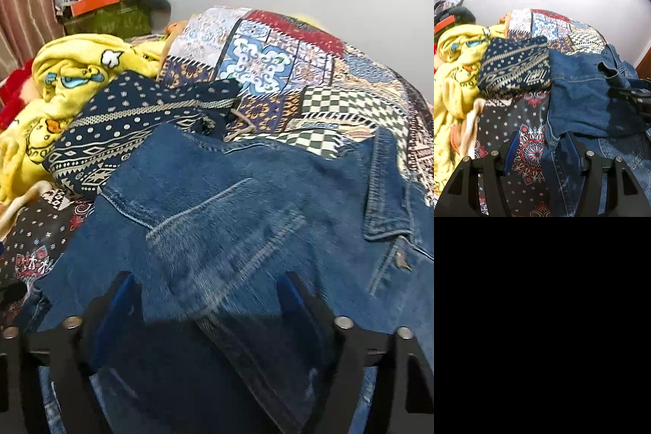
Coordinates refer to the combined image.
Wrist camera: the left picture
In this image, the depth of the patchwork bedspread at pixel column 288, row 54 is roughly 37 centimeters.
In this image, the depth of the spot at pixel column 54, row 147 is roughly 24 centimeters.
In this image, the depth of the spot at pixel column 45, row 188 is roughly 26 centimeters.
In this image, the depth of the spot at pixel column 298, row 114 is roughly 31 centimeters.
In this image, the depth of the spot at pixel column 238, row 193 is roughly 18 centimeters.
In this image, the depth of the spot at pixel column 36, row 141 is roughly 26 centimeters.
